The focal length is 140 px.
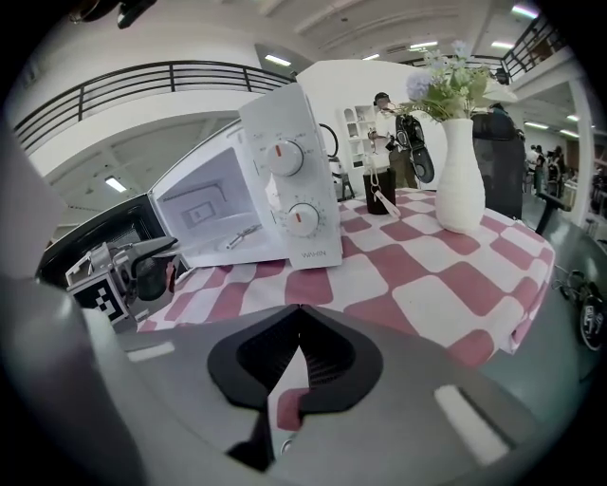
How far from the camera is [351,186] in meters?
2.485

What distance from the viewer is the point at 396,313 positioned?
131 mm

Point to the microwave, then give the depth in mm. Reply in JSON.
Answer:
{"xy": [285, 180], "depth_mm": 162}

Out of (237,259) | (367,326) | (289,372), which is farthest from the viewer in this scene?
(237,259)

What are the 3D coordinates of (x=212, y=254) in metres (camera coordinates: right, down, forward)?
(-0.219, 0.037, 0.314)

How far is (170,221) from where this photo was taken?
29.5 cm

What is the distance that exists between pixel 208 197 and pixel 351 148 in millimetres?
2516

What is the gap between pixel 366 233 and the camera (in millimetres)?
290

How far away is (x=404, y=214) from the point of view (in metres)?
0.312

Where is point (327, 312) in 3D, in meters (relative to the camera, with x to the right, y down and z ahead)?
(0.016, 0.051, 0.093)

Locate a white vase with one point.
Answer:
[462, 176]

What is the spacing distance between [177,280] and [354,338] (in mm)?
447

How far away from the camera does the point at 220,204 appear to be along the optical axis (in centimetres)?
49.4

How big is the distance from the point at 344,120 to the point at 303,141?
268.2cm

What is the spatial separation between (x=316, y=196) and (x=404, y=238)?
19.1 centimetres

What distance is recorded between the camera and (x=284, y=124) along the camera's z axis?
0.131m

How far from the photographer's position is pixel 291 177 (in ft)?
0.521

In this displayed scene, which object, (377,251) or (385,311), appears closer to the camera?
(385,311)

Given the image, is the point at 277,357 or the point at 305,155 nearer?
the point at 277,357

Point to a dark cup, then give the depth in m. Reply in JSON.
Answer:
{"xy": [379, 195], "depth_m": 0.321}
